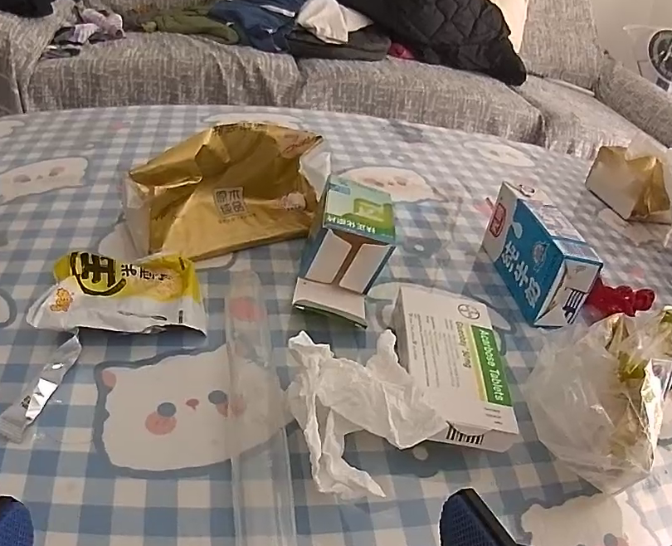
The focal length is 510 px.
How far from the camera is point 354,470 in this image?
0.705 feet

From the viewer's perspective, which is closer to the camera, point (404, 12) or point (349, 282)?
point (349, 282)

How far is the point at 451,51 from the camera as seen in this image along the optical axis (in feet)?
4.455

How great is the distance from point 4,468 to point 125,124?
459 mm

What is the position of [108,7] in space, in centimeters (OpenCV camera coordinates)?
(-65.7, -87.9, 135.1)

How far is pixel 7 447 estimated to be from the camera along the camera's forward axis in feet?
0.662

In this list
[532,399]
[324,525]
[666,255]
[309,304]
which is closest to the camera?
[324,525]

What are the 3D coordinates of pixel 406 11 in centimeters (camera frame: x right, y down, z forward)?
(22.3, -73.2, 129.0)

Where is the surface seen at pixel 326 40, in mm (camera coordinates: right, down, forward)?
(0, -612, 1246)

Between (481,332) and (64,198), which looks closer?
(481,332)

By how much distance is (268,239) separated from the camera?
14.91 inches

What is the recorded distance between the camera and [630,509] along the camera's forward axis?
0.247 meters

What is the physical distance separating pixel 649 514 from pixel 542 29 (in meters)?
1.929

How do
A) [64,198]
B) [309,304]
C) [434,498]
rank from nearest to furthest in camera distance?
[434,498]
[309,304]
[64,198]

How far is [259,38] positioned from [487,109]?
1.924ft

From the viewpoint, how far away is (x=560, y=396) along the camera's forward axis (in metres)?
0.249

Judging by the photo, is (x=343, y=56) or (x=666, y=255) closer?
(x=666, y=255)

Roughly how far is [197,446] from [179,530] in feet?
0.151

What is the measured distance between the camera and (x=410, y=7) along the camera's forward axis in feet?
4.210

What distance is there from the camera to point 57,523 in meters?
0.178

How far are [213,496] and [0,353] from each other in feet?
0.512

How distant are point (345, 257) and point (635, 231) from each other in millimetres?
478

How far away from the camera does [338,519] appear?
0.214 metres
